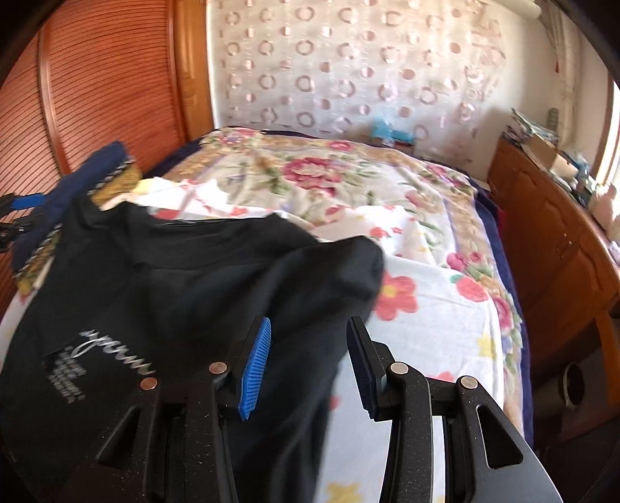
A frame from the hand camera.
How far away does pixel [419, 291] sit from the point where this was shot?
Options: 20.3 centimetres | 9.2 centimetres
20.3 centimetres
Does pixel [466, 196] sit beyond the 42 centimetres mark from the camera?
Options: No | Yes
Yes
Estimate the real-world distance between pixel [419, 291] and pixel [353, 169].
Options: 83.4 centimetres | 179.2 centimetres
83.4 centimetres
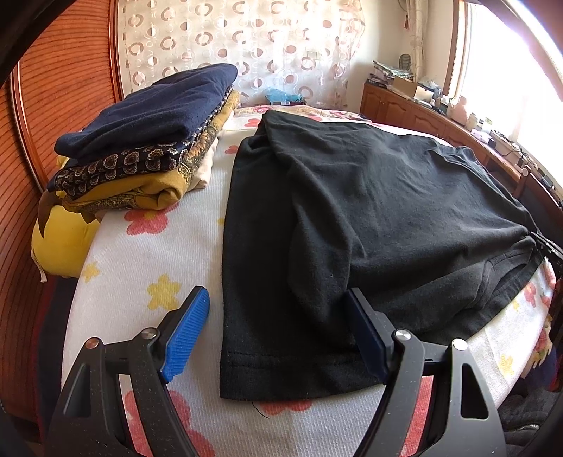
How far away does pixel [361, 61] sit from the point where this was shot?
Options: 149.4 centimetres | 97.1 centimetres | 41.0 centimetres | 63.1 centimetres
149.4 centimetres
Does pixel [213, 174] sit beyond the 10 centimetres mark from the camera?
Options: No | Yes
Yes
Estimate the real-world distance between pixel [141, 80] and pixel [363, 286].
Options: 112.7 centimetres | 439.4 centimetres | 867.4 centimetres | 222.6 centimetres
222.6 centimetres
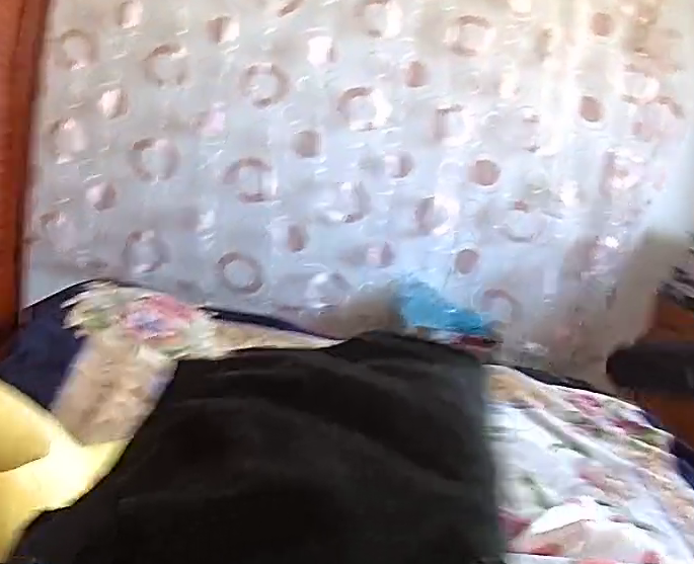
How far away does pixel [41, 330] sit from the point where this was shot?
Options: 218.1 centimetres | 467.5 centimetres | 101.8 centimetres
101.8 centimetres
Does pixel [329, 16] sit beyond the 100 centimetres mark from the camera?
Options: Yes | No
Yes
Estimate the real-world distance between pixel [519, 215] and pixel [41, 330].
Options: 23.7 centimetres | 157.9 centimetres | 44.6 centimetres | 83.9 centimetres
157.9 centimetres
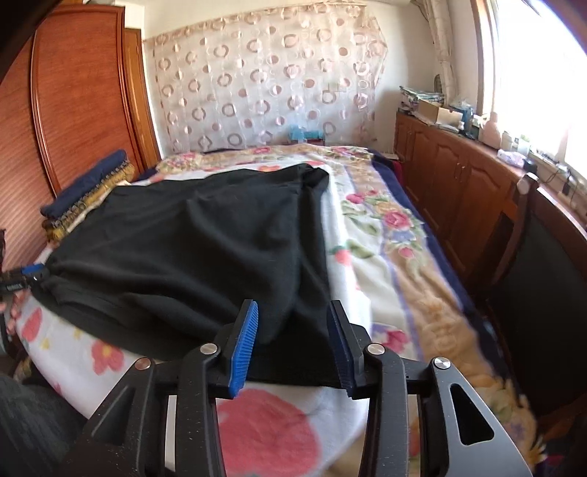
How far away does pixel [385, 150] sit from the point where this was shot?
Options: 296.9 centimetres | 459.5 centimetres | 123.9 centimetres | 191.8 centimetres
191.8 centimetres
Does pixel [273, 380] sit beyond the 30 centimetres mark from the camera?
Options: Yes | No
No
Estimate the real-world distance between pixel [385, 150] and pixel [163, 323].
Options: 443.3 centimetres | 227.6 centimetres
227.6 centimetres
